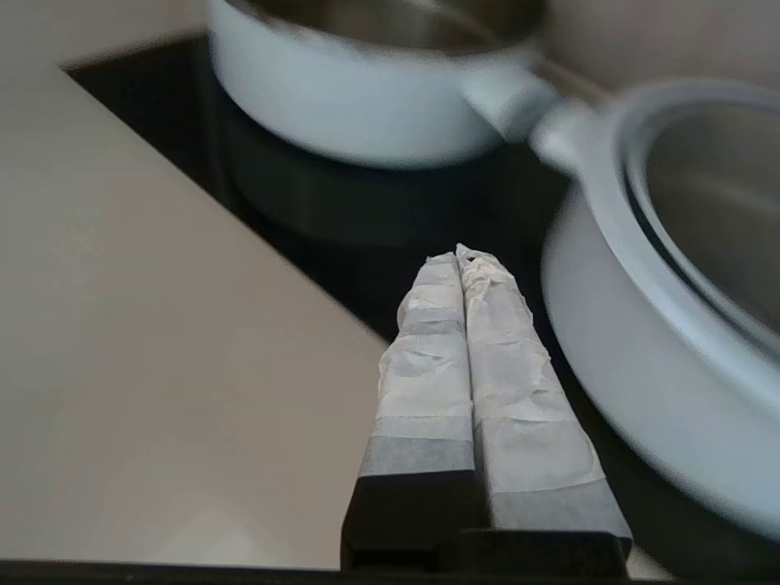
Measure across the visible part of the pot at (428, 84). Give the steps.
Actual size ≈ 29.5 cm
Opposite edges: (222, 84), (548, 84)
Size in the image = 548 − 222 = 326 px
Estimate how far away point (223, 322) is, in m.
0.36
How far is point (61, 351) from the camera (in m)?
0.32
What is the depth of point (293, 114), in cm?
44.0
